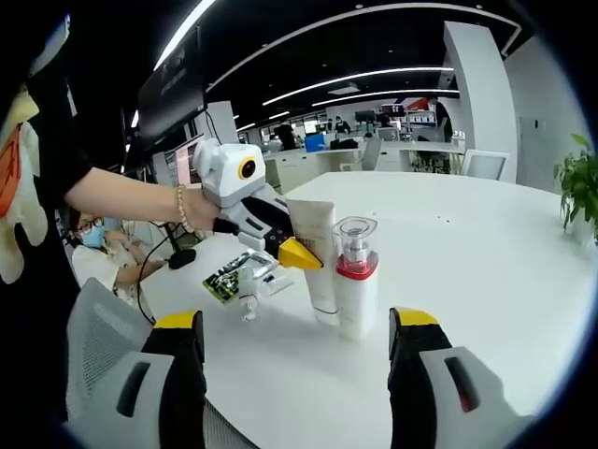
From the camera, how far is the point at (346,161)? Somewhere near 279.7 centimetres.
How far away from the viewer does the point at (144,116) sit? Somewhere near 65.6 centimetres.
Which of these two is further from the camera: the point at (401,238), the point at (215,308)? It's the point at (401,238).
